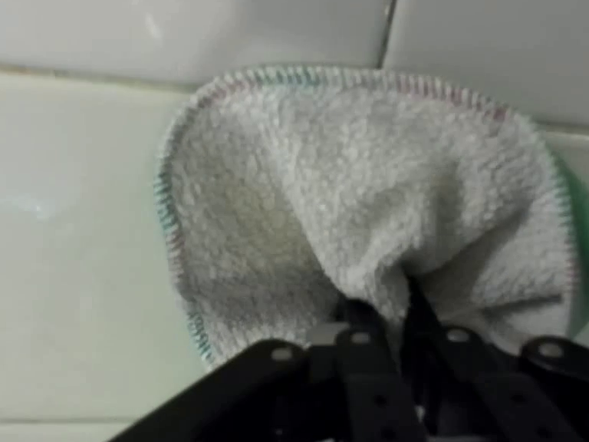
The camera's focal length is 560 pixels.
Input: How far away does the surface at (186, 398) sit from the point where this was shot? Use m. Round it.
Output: 0.10 m
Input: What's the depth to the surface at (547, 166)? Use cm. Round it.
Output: 15 cm
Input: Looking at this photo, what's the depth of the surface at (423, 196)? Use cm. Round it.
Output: 15 cm
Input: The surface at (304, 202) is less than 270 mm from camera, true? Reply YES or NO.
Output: YES
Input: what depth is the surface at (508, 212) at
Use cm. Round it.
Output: 16 cm
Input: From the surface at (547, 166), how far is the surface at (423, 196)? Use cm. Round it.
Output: 3 cm
